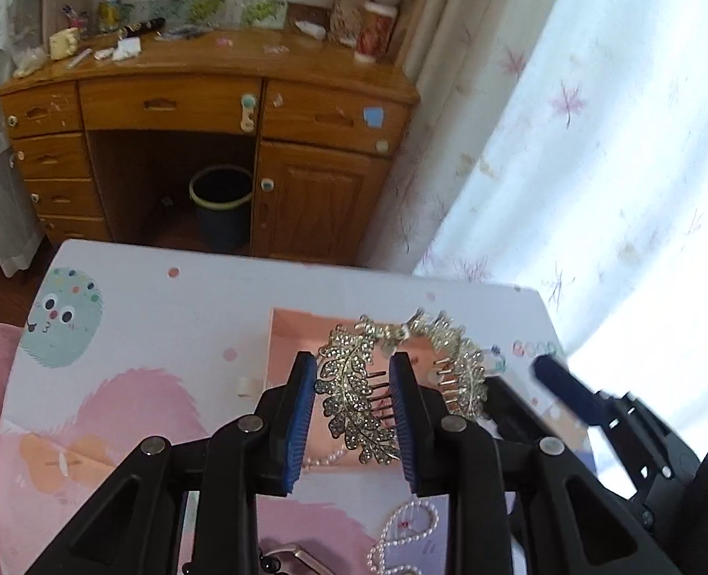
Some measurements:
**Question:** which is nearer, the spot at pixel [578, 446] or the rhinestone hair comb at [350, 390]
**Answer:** the rhinestone hair comb at [350, 390]

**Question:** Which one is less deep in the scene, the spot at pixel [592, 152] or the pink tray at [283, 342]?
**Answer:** the pink tray at [283, 342]

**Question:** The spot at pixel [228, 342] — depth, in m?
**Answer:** 0.294 meters

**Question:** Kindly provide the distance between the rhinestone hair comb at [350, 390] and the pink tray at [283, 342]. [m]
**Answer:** 0.191 meters

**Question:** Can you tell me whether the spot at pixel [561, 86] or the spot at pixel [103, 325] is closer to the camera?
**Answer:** the spot at pixel [103, 325]

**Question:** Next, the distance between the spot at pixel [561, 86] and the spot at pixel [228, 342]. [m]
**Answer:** 0.509 meters

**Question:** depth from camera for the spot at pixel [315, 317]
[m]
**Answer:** 0.282 meters

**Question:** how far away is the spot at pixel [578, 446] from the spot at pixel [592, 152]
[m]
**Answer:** 0.400 meters

